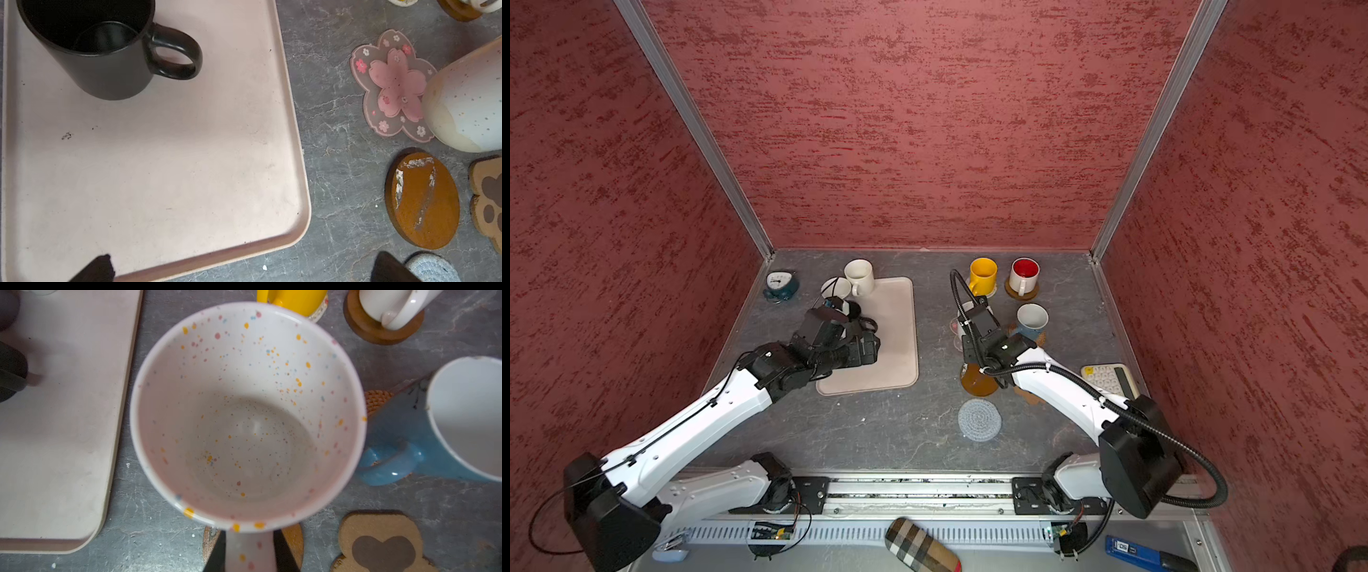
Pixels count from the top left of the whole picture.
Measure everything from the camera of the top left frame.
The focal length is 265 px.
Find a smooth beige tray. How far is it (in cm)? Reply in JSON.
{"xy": [154, 170], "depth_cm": 25.5}
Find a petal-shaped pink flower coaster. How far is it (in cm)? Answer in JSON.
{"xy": [394, 83], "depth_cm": 36.7}
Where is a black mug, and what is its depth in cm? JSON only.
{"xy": [85, 19], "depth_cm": 24.6}
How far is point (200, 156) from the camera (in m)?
0.270
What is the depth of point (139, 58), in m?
0.203
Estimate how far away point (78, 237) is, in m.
0.227
